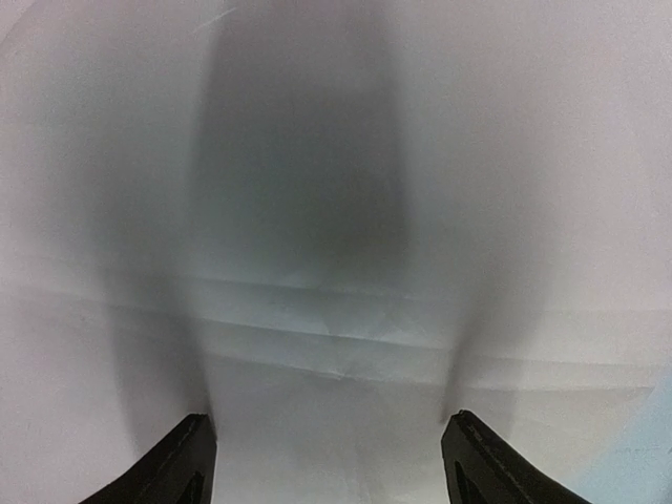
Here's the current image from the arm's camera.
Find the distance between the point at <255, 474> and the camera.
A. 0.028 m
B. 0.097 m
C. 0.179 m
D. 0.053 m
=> B.
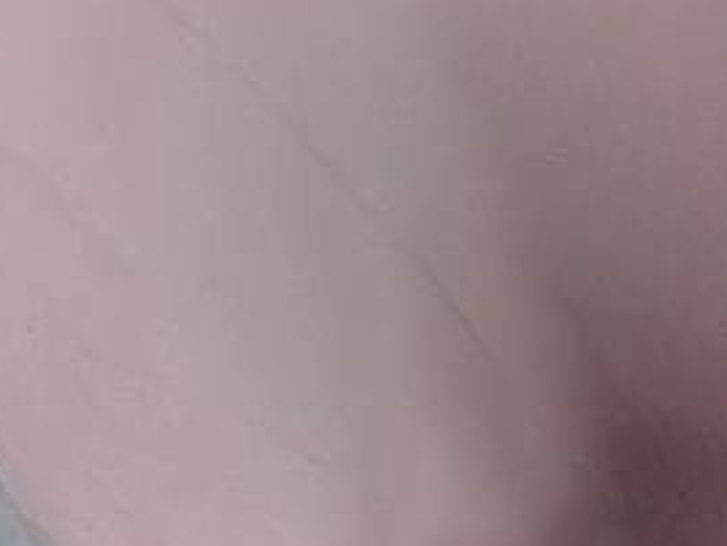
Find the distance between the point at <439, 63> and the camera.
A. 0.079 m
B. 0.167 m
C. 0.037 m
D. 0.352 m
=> A.
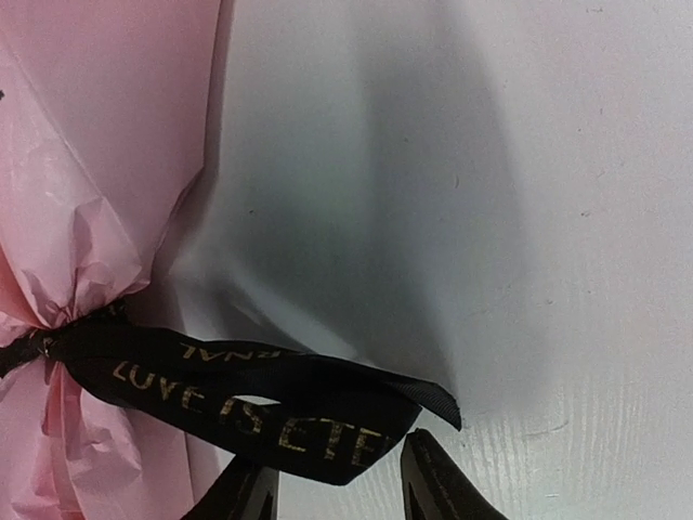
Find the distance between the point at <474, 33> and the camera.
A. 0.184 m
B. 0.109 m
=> B.
